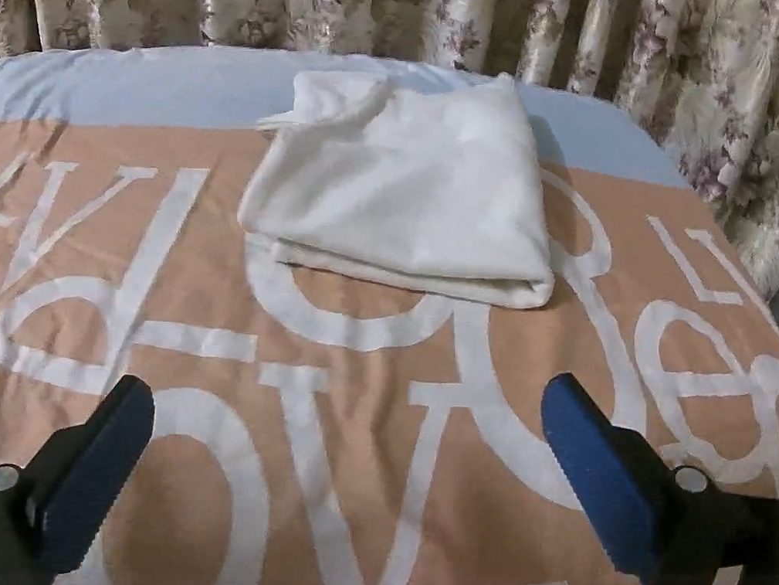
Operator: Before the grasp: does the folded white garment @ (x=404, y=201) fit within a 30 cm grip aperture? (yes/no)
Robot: Yes.
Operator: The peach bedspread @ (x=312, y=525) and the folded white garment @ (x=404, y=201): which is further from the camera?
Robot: The folded white garment.
